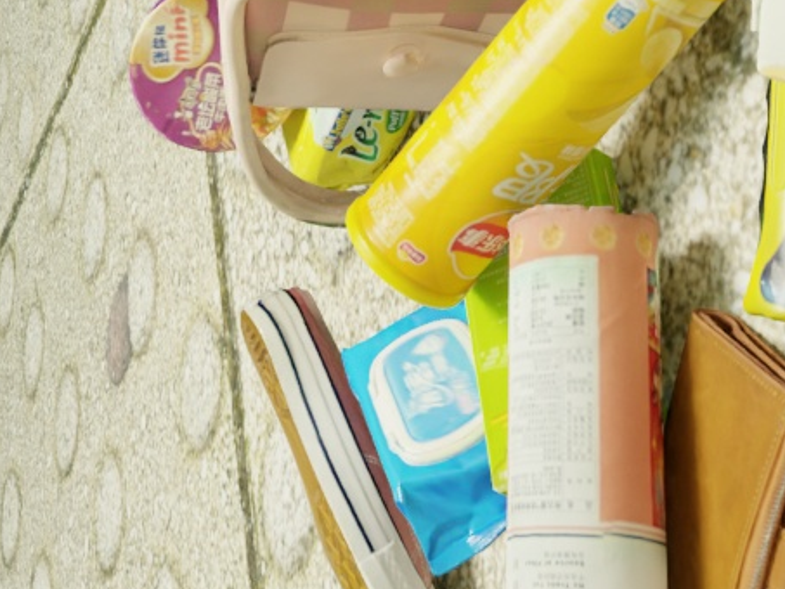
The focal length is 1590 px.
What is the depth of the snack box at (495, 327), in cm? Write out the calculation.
Edge pixels: (609, 158), (488, 466)
Real span ≈ 16.1 cm
Span in the image = √((609 - 488)² + (466 - 158)²) = 331 px
Depth = focal length × real span / span in the image = 1590 × 16.1 / 331 = 77.3 cm
